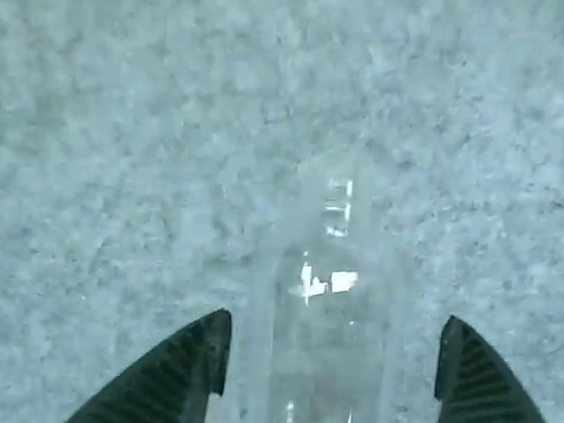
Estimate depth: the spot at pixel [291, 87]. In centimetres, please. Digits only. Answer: 15
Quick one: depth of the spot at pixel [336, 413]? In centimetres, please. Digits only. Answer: 18
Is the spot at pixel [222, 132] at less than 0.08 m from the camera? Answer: nope
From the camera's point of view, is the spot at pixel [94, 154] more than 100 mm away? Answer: yep
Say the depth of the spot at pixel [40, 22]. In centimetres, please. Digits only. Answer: 14
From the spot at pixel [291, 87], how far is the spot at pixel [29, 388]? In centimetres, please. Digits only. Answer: 13
